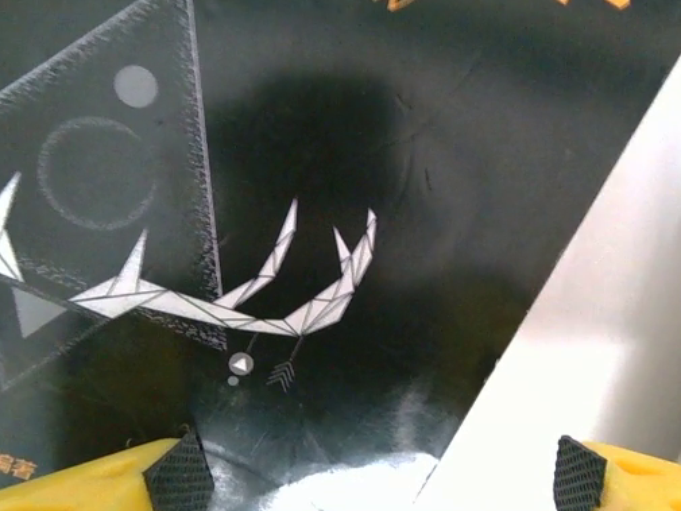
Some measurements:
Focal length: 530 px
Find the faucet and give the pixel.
faucet not found
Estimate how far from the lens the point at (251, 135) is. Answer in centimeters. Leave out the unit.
8.8
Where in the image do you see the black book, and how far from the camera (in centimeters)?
(339, 151), 8.9 cm
